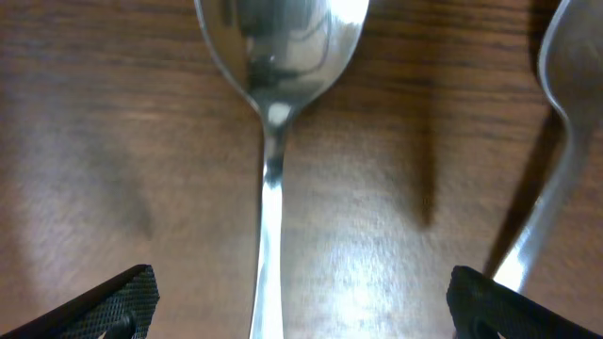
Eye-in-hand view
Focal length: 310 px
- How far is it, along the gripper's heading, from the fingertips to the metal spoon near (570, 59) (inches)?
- 0.5 inches.
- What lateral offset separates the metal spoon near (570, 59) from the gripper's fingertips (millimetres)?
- Something like 72 millimetres to the right.
